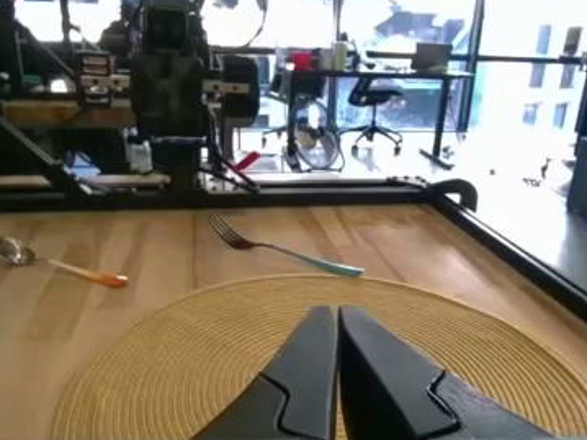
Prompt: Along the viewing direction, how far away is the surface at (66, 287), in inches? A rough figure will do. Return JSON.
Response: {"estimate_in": 20}

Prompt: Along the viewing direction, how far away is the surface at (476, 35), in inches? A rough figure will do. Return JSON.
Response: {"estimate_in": 177}

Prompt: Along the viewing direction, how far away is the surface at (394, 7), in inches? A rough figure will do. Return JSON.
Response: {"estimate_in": 173}

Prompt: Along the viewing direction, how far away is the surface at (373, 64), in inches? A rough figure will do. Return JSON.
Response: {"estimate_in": 164}

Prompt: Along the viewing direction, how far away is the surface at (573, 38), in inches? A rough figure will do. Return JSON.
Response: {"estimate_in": 177}

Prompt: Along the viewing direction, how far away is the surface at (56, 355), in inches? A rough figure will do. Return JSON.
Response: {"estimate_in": 16}

